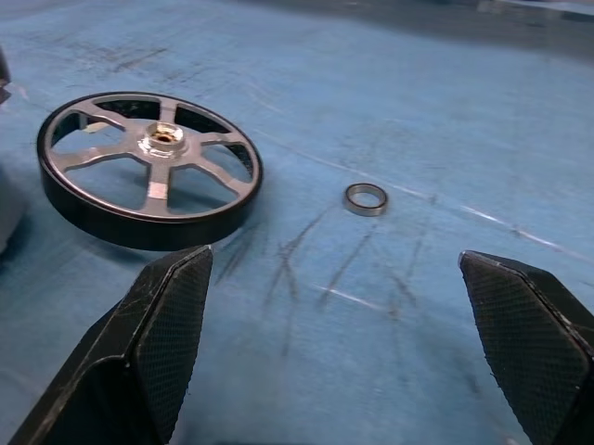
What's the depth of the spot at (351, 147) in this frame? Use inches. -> About 8.0 in.
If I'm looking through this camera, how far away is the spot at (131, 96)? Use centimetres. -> About 16.4 cm from the camera.
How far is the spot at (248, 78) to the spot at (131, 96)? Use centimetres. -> 11.8 cm
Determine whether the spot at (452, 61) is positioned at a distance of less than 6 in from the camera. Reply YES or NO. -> NO
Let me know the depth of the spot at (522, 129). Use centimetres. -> Depth: 22.5 cm.
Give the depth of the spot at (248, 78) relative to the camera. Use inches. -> Somewhere near 10.4 in.
